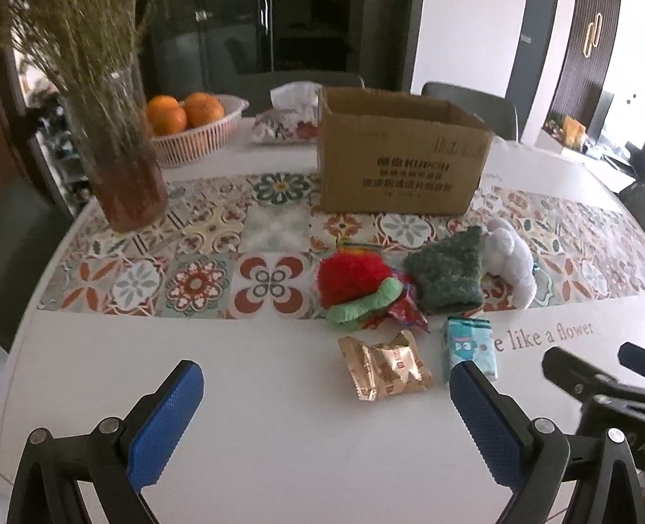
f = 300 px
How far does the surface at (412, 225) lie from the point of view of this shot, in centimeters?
Its depth is about 42.6cm.
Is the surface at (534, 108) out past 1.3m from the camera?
Yep.
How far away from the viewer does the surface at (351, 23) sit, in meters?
Roughly 1.274m.
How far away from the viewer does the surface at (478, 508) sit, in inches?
Roughly 6.9in.
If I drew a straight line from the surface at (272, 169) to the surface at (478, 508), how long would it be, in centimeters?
I'd say 57.3cm.
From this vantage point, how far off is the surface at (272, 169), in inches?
Depth: 20.5in.
